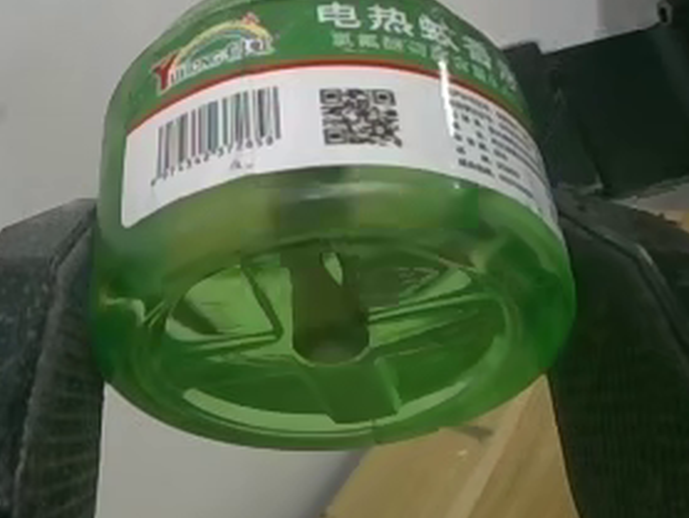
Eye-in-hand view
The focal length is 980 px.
the bottle @ (x=330, y=271), width
(A) 4.6 cm
(B) 9.5 cm
(C) 6.6 cm
Answer: (A) 4.6 cm
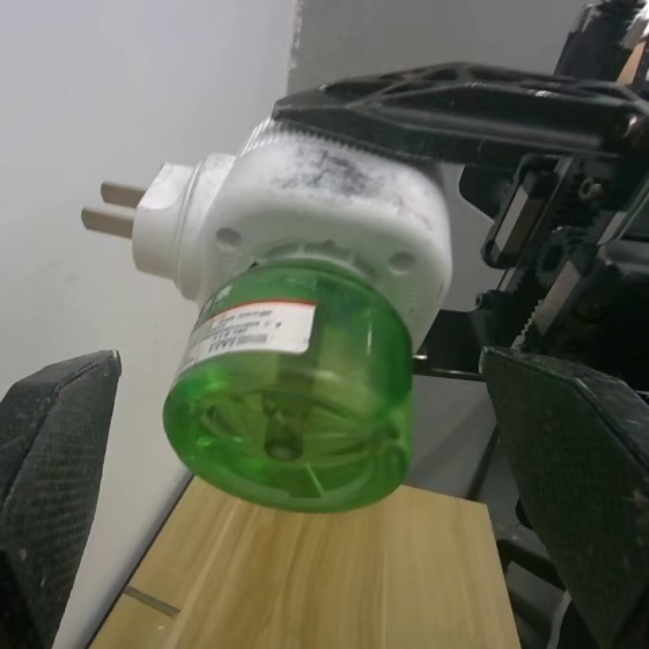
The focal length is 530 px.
the green liquid bottle @ (x=288, y=406), width
(A) 0.7 cm
(B) 1.3 cm
(C) 3.9 cm
(D) 2.2 cm
Answer: (C) 3.9 cm
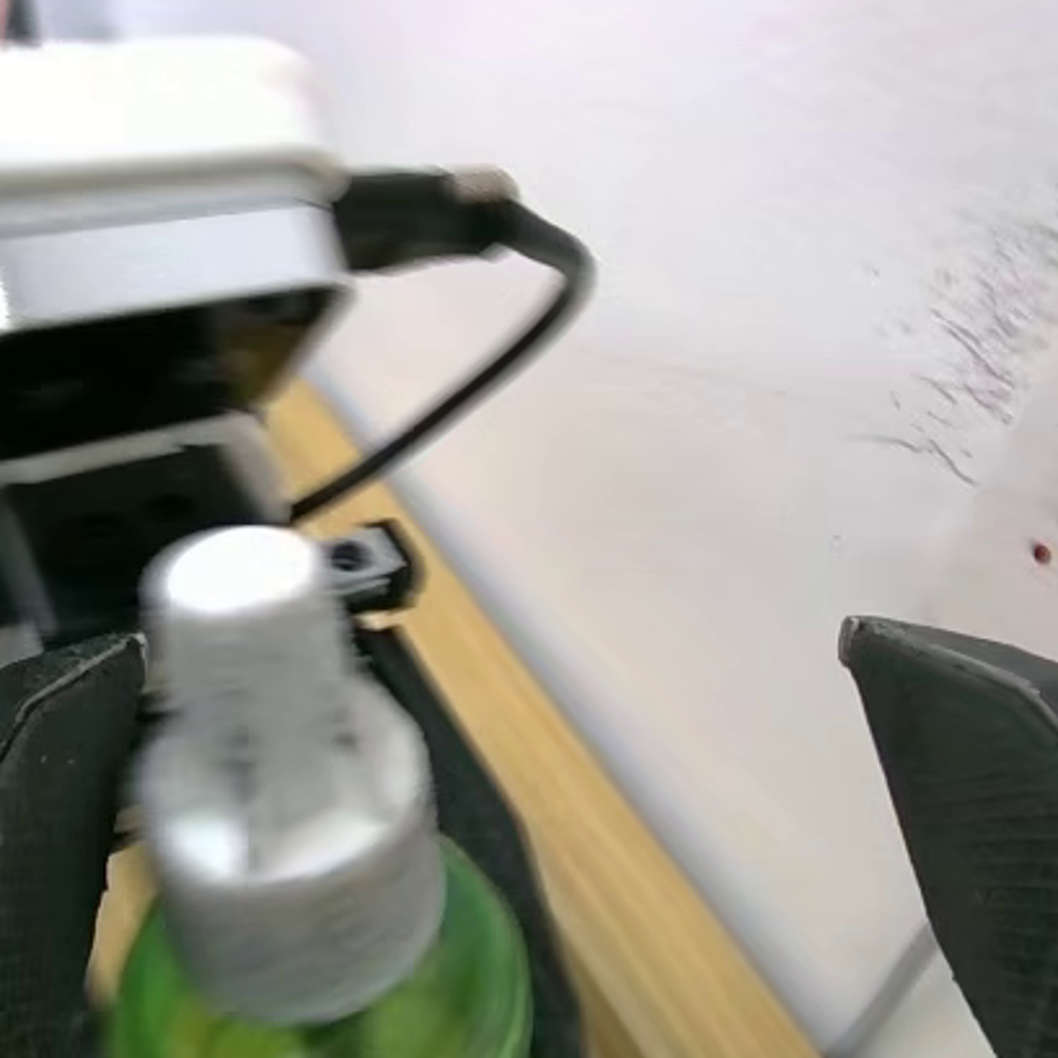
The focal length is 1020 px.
the white cap @ (x=285, y=777), width
(A) 2.6 cm
(B) 11.7 cm
(C) 7.1 cm
(D) 4.3 cm
Answer: (A) 2.6 cm
